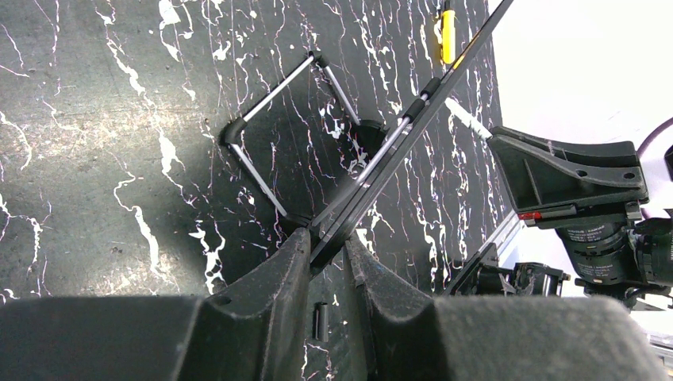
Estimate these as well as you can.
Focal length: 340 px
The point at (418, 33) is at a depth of 51.6 cm.
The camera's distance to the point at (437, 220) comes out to 56.5 cm.
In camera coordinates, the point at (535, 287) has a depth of 57.2 cm.
